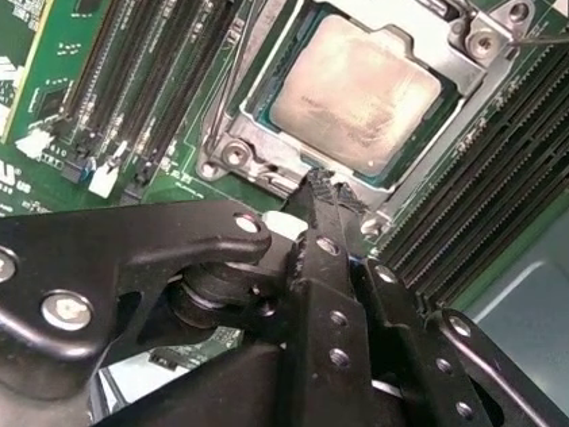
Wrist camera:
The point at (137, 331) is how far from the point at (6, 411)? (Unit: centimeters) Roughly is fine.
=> 3 cm
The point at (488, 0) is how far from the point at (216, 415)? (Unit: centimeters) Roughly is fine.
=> 15 cm
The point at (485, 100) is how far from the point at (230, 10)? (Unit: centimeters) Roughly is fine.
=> 9 cm
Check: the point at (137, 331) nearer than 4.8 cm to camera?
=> no
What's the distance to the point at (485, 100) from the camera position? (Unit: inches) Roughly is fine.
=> 7 in
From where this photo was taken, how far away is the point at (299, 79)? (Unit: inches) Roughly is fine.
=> 7 in
